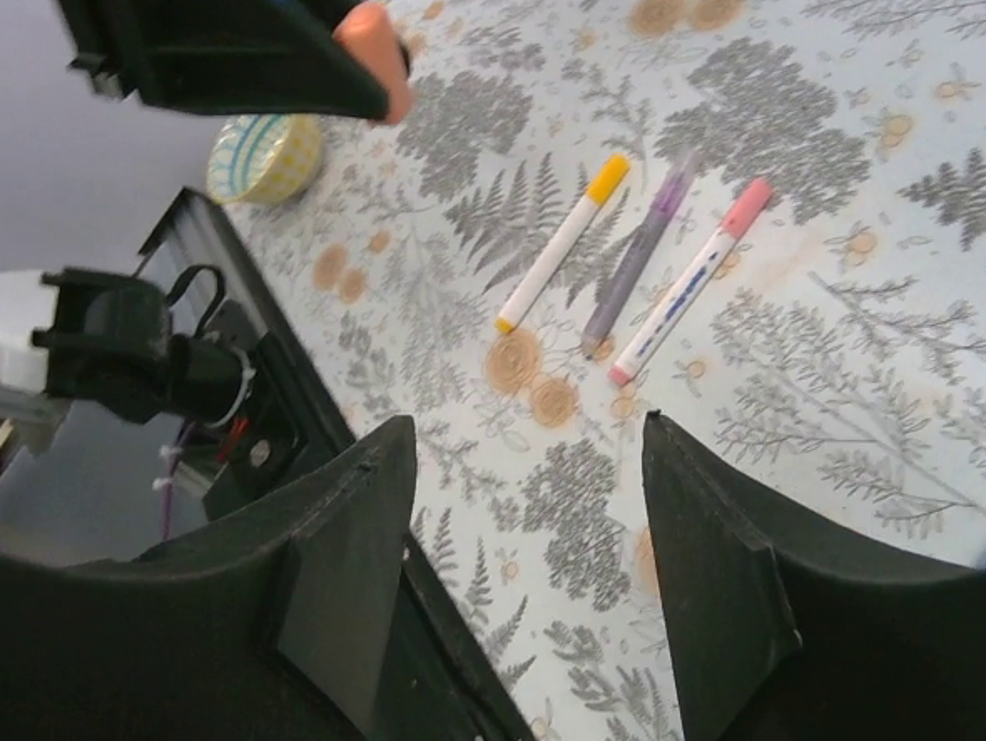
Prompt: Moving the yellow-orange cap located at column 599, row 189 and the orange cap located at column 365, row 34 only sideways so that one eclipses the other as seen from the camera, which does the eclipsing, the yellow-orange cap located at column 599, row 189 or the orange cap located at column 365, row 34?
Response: the orange cap

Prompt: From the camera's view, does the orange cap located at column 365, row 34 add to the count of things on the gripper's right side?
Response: no

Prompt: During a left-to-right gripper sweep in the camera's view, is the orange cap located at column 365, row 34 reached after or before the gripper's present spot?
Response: before

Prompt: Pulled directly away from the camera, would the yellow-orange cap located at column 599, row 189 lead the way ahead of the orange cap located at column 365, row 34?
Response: yes

